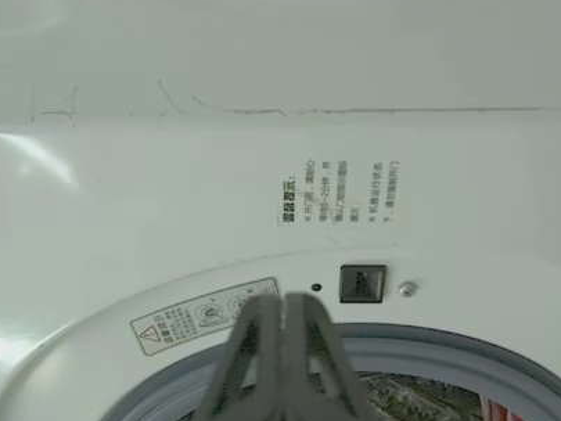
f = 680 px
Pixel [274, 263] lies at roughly 32.8 centimeters from the camera.
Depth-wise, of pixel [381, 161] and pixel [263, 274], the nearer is pixel [381, 161].
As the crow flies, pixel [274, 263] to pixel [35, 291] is 11.2 centimeters.
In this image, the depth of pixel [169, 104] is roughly 27.3 centimeters.
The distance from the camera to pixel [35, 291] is 31.3 centimeters.
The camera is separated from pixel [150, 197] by 28.5 centimeters.
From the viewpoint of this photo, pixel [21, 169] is 27.8 centimeters away.
